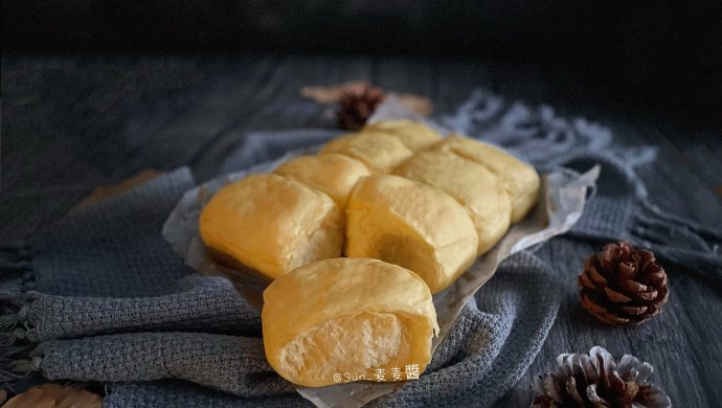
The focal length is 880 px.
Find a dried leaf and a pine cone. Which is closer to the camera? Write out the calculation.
Dried leaf: pixel (359, 88), depth ≈ 76.8 cm
Pine cone: pixel (623, 285), depth ≈ 44.4 cm
Compare the depths: 44.4 < 76.8
Closer: pine cone
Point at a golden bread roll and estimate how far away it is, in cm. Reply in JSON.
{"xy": [347, 321], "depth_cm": 38.9}
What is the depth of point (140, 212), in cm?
51.8
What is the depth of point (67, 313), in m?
0.41
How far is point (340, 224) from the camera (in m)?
0.48
